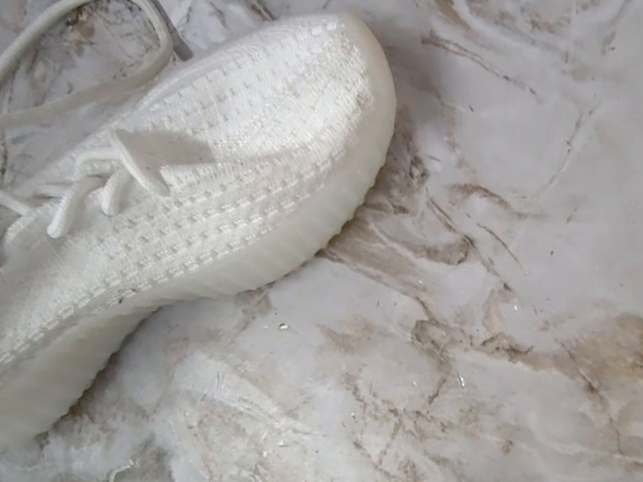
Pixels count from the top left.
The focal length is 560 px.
Q: Give the depth of point (615, 236) relative to the camera. I need it in cm. Just the number.
A: 18.7
Q: What is the depth value of point (88, 132)? I need it in cm. Just the number.
A: 31.8
Q: Checking: how far is point (495, 83) from my camera right now? I need it in cm. Just the number.
A: 22.4
Q: From point (584, 334), how far is point (560, 64)? I need it in cm. Just the number.
A: 9.9
Q: Checking: how far is point (584, 334) from my camera right now? I need it in cm. Just the number.
A: 18.4
Q: Okay, how far behind point (598, 391) does point (560, 64) sit? I need it in cm. Just the number.
A: 3.5
Q: How far off is point (598, 391) from point (505, 248)? I need it in cm. Just the number.
A: 6.1
Q: In this picture, how far from the camera is point (505, 248)? I need it in cm. Just the number.
A: 20.6
